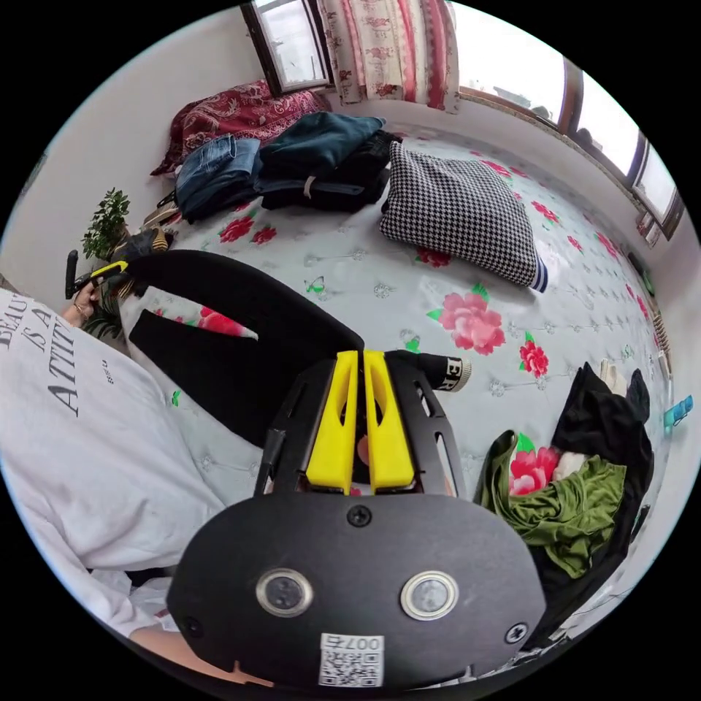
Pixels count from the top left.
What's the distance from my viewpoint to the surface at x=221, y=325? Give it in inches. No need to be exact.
approx. 17 in
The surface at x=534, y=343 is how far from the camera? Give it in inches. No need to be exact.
approx. 13 in
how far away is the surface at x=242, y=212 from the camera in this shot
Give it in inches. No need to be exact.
approx. 24 in
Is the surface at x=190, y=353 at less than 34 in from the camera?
yes
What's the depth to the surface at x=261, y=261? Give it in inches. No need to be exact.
approx. 19 in
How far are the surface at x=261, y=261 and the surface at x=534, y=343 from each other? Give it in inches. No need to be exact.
approx. 27 in
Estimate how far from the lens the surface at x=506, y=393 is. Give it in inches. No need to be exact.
approx. 12 in
